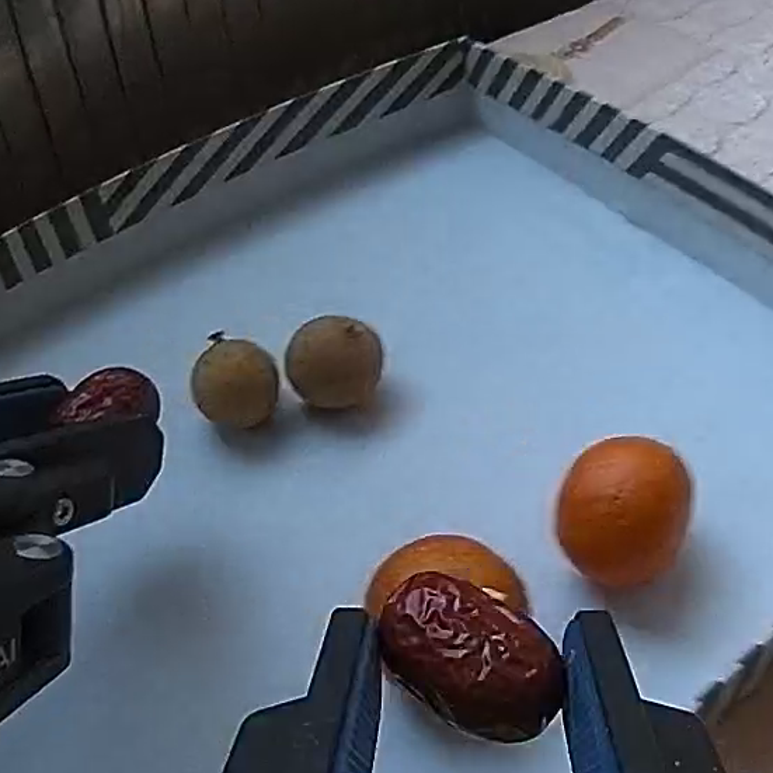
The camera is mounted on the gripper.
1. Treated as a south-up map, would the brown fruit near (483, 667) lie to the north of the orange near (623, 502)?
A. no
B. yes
B. yes
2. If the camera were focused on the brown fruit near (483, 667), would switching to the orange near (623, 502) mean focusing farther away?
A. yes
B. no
A. yes
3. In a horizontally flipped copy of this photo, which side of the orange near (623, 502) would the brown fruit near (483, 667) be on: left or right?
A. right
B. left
A. right
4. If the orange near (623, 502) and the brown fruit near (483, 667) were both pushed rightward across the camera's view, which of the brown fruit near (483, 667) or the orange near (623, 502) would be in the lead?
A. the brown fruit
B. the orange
B. the orange
